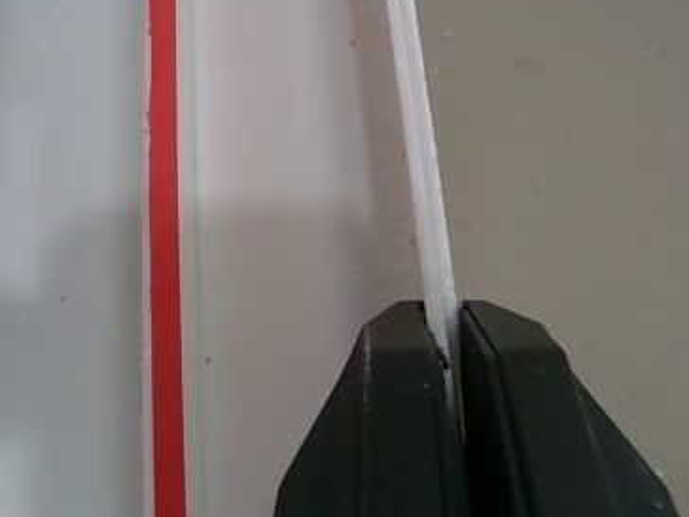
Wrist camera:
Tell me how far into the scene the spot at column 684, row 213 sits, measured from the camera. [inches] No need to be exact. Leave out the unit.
4

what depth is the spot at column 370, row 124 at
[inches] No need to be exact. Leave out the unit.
5

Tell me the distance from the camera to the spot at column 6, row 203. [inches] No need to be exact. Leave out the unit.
5

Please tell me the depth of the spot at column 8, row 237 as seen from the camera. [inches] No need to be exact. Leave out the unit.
5

